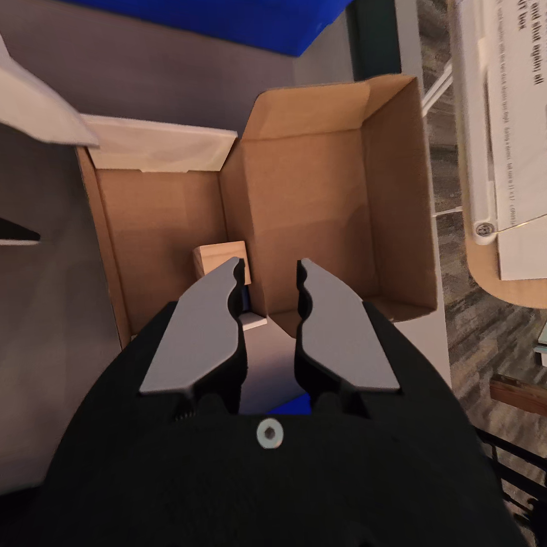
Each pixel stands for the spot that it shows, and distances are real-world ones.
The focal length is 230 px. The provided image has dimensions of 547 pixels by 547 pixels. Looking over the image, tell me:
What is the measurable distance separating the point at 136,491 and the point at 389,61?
0.52 metres

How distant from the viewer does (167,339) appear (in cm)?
7.8

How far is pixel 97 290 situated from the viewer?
7.22 inches

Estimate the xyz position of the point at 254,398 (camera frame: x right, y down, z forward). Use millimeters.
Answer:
(-21, 137, 251)

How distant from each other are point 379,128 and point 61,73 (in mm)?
242

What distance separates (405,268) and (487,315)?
112.88 inches

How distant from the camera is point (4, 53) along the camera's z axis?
0.294 feet

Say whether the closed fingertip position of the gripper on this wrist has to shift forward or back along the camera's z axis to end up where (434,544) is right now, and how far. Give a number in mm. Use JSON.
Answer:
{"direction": "back", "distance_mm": 108}

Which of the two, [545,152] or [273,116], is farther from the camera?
[545,152]

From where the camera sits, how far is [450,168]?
1860mm

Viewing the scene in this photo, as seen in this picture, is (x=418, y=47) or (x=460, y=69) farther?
(x=418, y=47)

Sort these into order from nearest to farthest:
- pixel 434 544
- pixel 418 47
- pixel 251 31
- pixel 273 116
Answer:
1. pixel 434 544
2. pixel 273 116
3. pixel 251 31
4. pixel 418 47

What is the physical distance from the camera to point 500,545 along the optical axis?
0.04 metres

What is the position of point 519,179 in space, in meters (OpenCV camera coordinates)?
(0.205, -0.078, 0.191)

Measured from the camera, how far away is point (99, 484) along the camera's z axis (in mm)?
43

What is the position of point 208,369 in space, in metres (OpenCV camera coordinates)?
(-0.019, 0.028, 0.068)

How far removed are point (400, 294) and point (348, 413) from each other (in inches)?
5.50

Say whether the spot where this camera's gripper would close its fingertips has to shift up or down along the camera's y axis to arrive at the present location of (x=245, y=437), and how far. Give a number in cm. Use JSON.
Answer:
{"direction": "down", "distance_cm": 4.2}

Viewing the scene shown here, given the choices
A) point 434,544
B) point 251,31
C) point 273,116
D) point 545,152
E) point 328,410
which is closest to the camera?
point 434,544

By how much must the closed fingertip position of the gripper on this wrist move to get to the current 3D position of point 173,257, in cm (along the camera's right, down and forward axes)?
(-8.9, -0.7, 6.3)

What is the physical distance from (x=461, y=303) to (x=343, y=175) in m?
2.37

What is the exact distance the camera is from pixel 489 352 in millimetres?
2232

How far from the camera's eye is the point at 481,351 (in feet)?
7.05

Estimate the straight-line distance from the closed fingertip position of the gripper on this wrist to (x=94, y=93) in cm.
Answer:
19.8

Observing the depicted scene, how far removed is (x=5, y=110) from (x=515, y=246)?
33.5 cm

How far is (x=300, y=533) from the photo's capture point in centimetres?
3.8

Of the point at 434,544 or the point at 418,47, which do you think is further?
the point at 418,47
